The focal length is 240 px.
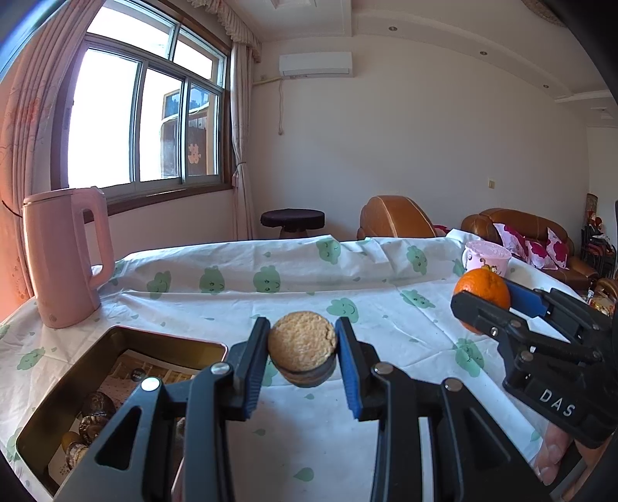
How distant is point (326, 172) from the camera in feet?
7.739

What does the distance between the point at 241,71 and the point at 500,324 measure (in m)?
2.665

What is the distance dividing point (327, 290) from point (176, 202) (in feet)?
4.936

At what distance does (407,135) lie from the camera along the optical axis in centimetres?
205.8

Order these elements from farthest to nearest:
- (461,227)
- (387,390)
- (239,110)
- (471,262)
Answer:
(461,227) > (239,110) > (471,262) > (387,390)

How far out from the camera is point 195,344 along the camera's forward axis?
0.192 m

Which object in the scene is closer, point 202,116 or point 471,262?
point 471,262

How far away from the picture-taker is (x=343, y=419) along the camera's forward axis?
164 millimetres

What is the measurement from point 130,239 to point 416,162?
2617 millimetres

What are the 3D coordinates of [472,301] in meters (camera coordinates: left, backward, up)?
(-0.100, -0.112, -0.022)

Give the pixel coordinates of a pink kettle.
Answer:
[66, 259]

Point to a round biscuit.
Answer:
(302,342)

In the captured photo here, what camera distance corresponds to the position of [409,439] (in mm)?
45

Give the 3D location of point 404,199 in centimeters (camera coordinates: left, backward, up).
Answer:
(-68.8, -144.0, 43.3)

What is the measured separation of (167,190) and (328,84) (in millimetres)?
1976

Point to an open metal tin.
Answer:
(77,371)

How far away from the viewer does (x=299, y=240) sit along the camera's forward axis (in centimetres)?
43.8

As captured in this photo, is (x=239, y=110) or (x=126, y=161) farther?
(x=239, y=110)

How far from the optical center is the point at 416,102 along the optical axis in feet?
6.210

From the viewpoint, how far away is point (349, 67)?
5.872 ft
